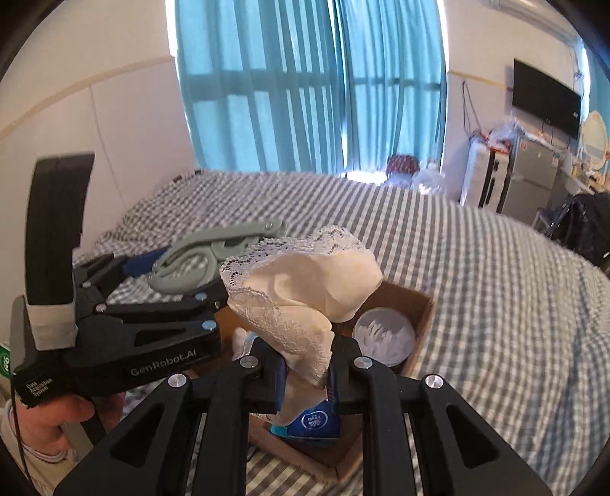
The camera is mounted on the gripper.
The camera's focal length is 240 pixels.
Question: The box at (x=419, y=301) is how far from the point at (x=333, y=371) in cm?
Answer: 16.9

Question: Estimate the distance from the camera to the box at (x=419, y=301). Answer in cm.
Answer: 21.0

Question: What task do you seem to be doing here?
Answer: I seem to be moving a lace-trimmed cloth into or out of an open box.

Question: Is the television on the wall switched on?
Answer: No, its screen is dark.

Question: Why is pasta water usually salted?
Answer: To season the pasta as it cooks.

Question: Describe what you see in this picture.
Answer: A black gripper holds a cream, lace-trimmed cloth over an open brown box on a checkered bedspread, in a room with blue curtains and a wall-mounted screen.

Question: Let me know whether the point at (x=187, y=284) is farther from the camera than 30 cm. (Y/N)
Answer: N

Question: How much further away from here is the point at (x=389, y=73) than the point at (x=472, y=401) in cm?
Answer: 130.9

